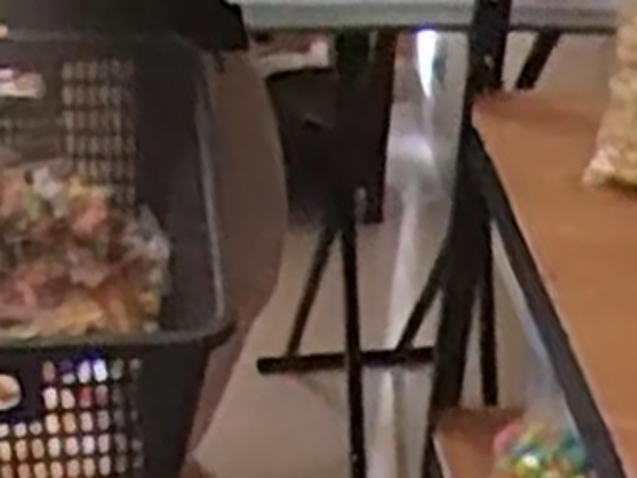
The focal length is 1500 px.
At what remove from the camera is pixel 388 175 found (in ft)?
8.871

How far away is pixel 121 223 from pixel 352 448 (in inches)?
27.79

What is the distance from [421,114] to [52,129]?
129.5cm

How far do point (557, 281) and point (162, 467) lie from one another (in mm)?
524

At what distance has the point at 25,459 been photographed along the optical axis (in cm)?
118.9

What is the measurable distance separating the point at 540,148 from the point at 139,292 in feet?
1.490

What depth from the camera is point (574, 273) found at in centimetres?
111.1

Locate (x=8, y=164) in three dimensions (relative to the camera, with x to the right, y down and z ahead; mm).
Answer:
(-325, -79, 1568)

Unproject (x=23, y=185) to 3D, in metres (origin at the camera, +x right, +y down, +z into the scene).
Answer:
(-0.295, -0.054, 1.498)

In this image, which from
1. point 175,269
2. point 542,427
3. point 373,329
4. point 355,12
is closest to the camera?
point 542,427

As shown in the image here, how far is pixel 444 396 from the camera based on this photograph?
1583 millimetres

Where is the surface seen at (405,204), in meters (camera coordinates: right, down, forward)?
(0.160, -0.063, 2.760)

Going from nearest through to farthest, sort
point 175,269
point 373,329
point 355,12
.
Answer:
point 355,12, point 175,269, point 373,329

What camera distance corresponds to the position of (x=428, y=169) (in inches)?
108.22

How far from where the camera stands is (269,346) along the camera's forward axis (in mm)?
2245

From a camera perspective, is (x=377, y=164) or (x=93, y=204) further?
(x=377, y=164)

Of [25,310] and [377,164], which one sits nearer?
[25,310]

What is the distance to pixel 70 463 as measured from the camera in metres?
1.198

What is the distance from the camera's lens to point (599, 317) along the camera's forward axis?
107.0cm

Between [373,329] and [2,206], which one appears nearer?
[2,206]

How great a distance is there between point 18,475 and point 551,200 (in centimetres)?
48.0

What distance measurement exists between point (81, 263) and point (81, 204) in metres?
0.060

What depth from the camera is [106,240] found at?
4.921 ft
